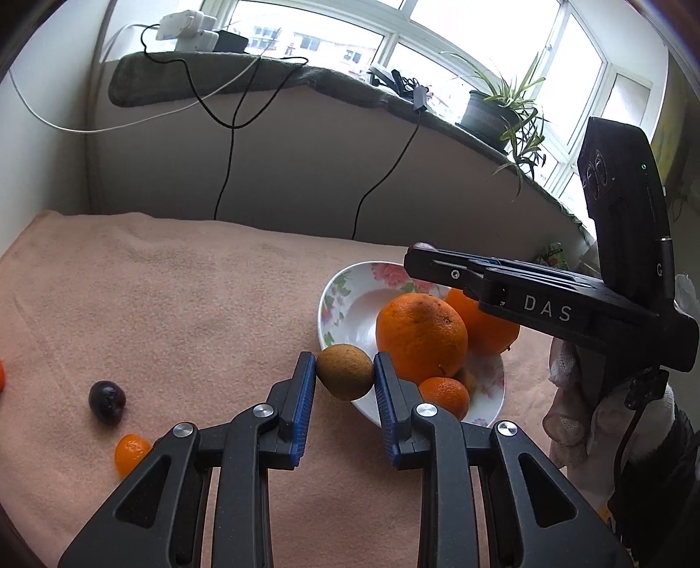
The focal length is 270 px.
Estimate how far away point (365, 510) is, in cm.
12.1
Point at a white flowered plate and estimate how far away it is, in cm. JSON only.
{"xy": [355, 294], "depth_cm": 23.0}
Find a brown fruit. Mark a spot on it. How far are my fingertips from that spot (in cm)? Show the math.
Where the fingertips would meet: pixel (344, 360), depth ≈ 13.1 cm
Brown fruit: pixel (344, 367), depth ≈ 10.9 cm
Ahead = object depth - fingertip depth = 10.9 - 13.1 = -2.2 cm
Right of the fingertips ≈ 0.0 cm
Down from the fingertips ≈ -0.3 cm
Straight-line distance = √(ahead² + right² + down²) = √((-2.2)² + 0.0² + (-0.3)²) = 2.2 cm
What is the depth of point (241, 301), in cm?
20.8
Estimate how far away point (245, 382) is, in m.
0.162
